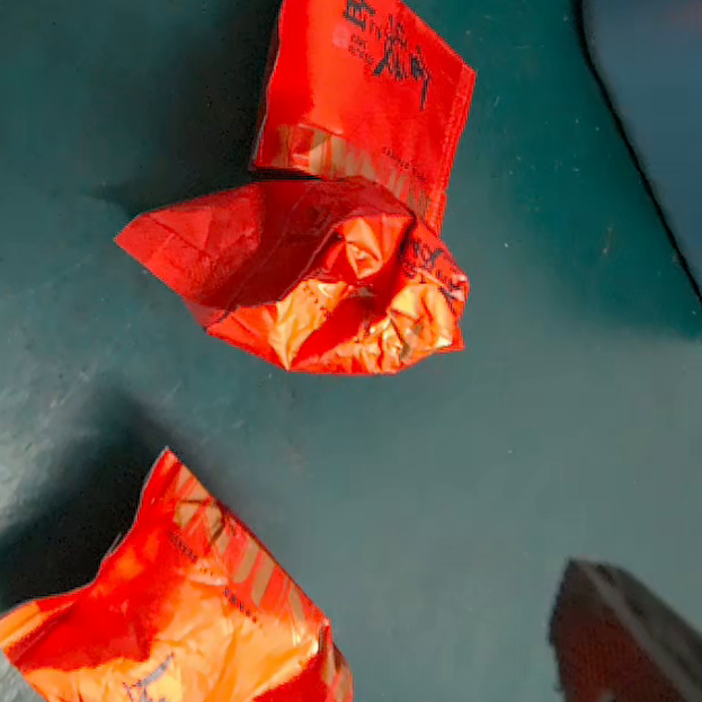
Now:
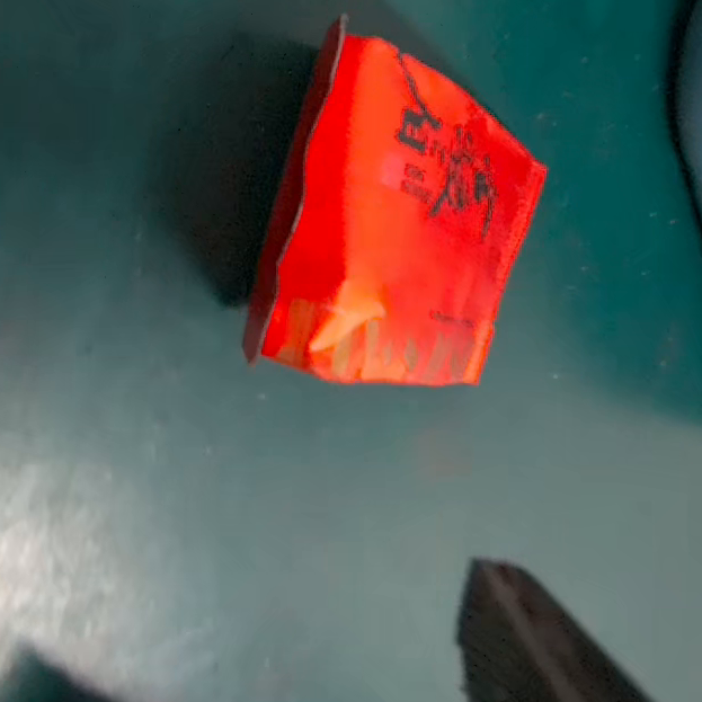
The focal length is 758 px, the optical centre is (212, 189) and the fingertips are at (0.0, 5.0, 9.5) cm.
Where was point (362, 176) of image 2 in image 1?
[319, 38]
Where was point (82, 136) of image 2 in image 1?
[127, 25]
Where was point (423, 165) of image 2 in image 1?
[364, 37]
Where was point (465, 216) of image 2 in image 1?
[405, 85]
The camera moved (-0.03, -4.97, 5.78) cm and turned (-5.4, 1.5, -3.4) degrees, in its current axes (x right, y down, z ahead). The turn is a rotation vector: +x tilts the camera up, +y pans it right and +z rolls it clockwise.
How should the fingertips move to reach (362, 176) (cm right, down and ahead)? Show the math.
In image 1: (319, 38)
Lens distortion: small
With the camera's turn undone = (319, 38) rotated by (5.4, -1.5, 3.4) degrees = (312, -31)
Disparity in y = -31 - 176 = -207 px
Pixels from centre = -31 - 189 = -220 px
Depth = (focal length * move down - pixels from centre * move ahead) / disparity = (758 * (-4.97) - (-220) * 5.78) / (-207) = (-3767.26 - (-1271.6)) / (-207) = -2495.66 / (-207) = 12.1 cm
Right of the camera = (x - centre x) * depth / focal length = (362 - 212) * 12.1 / 758 = 2.4 cm
Down from the camera = (y - centre y) * depth / focal length = (176 - 189) * 12.1 / 758 = -0.2 cm
Offset = (right, down, depth) - fingertips = (2.4, -0.2, 12.1) - (0.0, 5.0, 9.5) = (2.4, -5.2, 2.6) cm
Between the fingers? no
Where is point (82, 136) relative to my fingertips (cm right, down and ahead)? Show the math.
In image 1: (127, 25)
Lens distortion: small
With the camera's turn undone = (127, 25) rotated by (5.4, -1.5, 3.4) degrees = (117, -58)
Disparity in y = -58 - 136 = -194 px
Pixels from centre = -58 - 189 = -247 px
Depth = (focal length * move down - pixels from centre * move ahead) / disparity = (758 * (-4.97) - (-247) * 5.78) / (-194) = (-3767.26 - (-1427.66)) / (-194) = -2339.6 / (-194) = 12.1 cm
Right of the camera = (x - centre x) * depth / focal length = (82 - 212) * 12.1 / 758 = -2.1 cm
Down from the camera = (y - centre y) * depth / focal length = (136 - 189) * 12.1 / 758 = -0.8 cm
Offset = (right, down, depth) - fingertips = (-2.1, -0.8, 12.1) - (0.0, 5.0, 9.5) = (-2.1, -5.8, 2.6) cm
Between the fingers? no
